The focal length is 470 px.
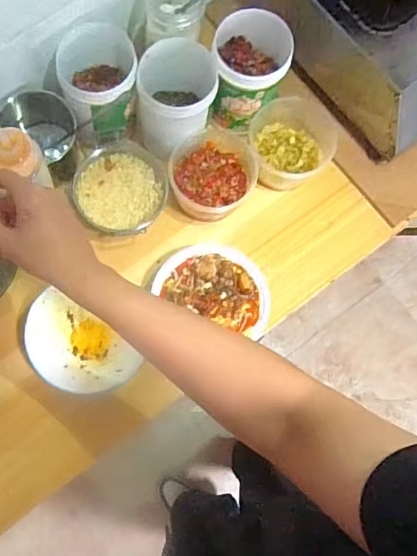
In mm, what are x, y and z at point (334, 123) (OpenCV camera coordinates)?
(199, -240, 858)

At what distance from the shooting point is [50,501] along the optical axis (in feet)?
4.076

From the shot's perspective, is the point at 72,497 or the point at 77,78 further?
the point at 72,497

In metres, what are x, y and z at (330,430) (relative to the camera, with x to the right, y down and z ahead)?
(0.079, 0.101, 0.303)

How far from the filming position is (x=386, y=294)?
1.572 meters

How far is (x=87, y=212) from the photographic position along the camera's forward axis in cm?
73.1

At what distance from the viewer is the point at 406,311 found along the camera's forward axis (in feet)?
5.097

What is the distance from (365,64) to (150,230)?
0.381 m

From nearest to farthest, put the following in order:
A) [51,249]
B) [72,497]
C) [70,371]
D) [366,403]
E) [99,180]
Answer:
[51,249], [70,371], [99,180], [72,497], [366,403]

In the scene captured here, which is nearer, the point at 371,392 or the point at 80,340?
the point at 80,340

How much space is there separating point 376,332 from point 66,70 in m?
1.178

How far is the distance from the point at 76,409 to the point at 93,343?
10.6 centimetres

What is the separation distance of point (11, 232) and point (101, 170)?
14.68 inches

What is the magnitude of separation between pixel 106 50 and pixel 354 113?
395mm

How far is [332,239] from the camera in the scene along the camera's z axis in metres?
0.811

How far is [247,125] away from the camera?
0.799m

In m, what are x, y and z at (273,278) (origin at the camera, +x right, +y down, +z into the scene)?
(0.100, 0.007, 0.775)

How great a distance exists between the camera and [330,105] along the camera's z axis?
857 mm

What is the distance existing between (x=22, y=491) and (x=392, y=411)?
120.7 centimetres

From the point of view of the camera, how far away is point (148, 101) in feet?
2.359

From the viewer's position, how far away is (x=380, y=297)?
1565mm

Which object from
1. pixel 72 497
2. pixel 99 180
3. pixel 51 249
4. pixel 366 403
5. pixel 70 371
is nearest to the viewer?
pixel 51 249

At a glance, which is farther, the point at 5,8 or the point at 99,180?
the point at 99,180
